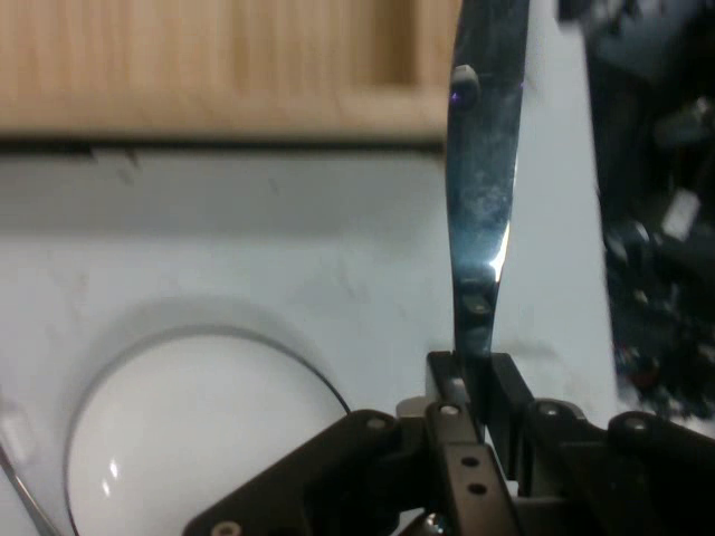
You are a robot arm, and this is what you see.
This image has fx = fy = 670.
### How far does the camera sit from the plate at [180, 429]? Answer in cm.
Maybe 41.3 cm.

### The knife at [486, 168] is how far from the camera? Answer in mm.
164 mm from the camera.

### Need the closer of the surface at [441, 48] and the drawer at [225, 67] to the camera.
The surface at [441, 48], I think.

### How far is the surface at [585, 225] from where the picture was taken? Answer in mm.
398 mm from the camera.

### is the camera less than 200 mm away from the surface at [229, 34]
No.

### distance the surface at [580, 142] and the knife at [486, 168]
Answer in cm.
Around 25.6 cm.

